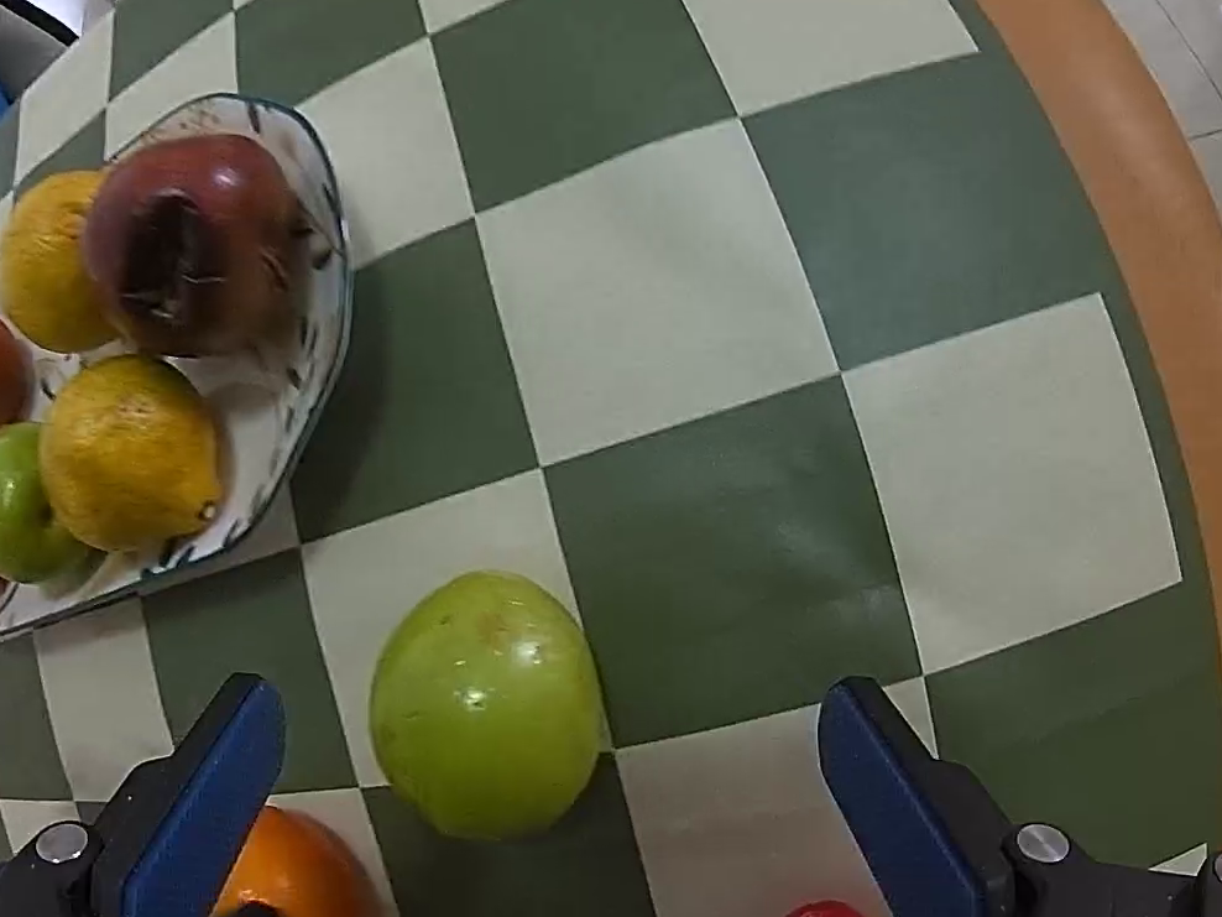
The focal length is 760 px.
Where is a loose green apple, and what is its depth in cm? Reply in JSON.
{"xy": [487, 708], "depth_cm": 15.2}
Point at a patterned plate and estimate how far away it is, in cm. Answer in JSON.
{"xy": [297, 423], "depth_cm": 19.8}
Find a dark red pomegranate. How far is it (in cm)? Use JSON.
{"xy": [197, 244], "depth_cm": 16.9}
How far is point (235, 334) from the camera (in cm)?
19.2
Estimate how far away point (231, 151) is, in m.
0.175
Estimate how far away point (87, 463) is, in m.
0.178
